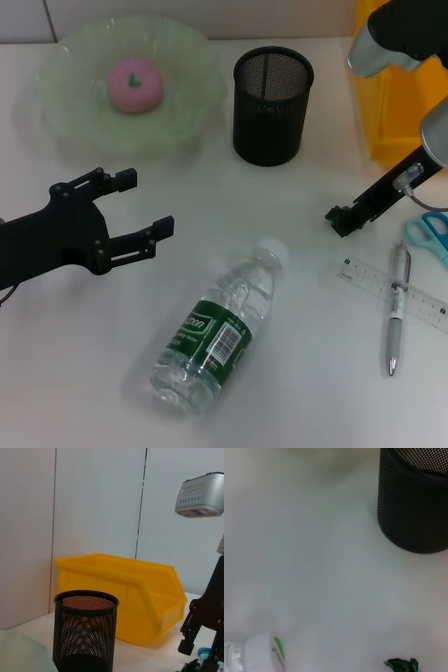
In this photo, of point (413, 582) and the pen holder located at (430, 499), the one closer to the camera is the pen holder located at (430, 499).
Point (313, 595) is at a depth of 23.6 cm.
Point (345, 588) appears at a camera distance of 23.5 cm.
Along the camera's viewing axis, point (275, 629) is 23.0 cm out.
